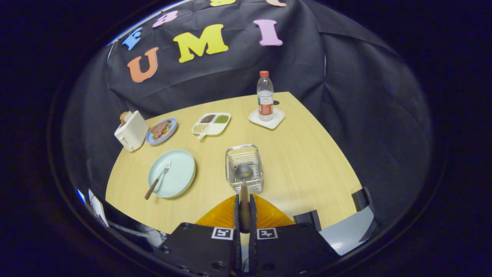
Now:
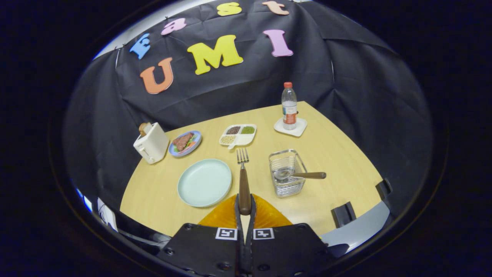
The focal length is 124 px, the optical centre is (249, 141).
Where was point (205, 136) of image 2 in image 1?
[181, 124]
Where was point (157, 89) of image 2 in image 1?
[141, 78]
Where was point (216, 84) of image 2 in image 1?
[198, 72]
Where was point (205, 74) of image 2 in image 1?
[189, 62]
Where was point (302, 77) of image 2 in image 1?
[290, 68]
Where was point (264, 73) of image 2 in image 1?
[249, 62]
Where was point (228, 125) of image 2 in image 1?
[204, 113]
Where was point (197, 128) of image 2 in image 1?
[175, 116]
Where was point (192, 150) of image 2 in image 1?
[166, 138]
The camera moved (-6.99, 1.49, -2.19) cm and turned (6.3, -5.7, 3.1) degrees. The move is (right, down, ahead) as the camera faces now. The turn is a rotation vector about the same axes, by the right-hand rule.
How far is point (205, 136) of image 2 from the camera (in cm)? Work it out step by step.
Match in image 1: (181, 124)
Lens distortion: too large to triangulate
Depth: about 65.2 cm
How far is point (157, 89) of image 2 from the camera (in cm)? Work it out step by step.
Match in image 1: (141, 78)
Lens distortion: too large to triangulate
Depth: about 69.2 cm
